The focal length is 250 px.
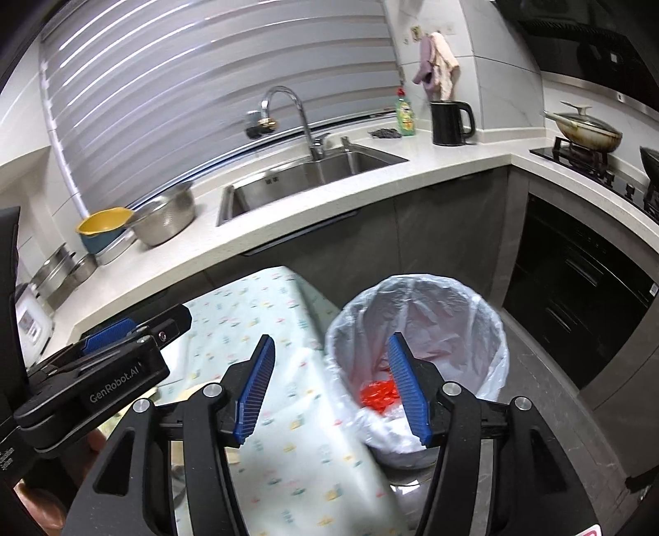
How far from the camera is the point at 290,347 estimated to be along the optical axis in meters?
0.353

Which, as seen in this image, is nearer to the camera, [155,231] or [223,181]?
[155,231]

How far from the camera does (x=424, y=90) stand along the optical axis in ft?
2.814

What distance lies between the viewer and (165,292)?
535 millimetres

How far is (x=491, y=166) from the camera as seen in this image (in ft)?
2.095

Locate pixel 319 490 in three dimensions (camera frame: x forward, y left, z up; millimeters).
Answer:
(195, 12, -218)

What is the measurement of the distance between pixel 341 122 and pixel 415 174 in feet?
2.093

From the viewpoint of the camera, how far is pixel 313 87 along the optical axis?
0.876 meters

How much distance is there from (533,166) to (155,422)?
0.955 m

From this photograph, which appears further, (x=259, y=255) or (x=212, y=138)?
(x=212, y=138)

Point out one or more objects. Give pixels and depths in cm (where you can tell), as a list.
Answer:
- red wrapper (379,396)
- lined trash bin (490,330): 29.8 cm

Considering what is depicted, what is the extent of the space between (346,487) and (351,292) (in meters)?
0.581

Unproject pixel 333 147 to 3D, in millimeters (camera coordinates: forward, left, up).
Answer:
(989, -7, 555)

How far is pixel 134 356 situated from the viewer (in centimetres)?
8.6

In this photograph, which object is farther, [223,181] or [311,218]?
[223,181]

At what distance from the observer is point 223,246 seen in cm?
52.6

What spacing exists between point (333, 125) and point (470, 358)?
1064mm

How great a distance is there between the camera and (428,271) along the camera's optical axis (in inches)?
32.05
